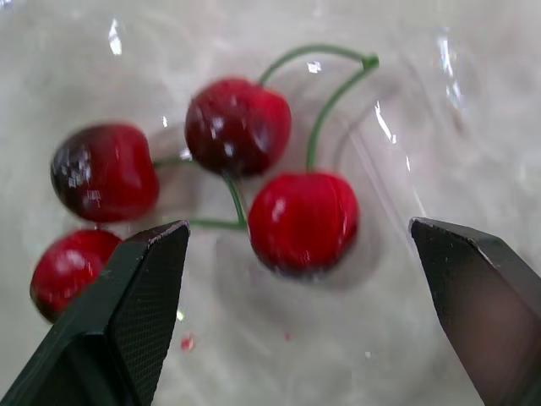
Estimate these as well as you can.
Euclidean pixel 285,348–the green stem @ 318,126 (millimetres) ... 73
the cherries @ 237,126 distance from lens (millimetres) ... 94
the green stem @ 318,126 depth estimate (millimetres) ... 109
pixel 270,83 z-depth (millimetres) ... 115
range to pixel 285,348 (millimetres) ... 107
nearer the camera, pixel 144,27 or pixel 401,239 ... pixel 401,239
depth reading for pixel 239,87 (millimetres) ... 96
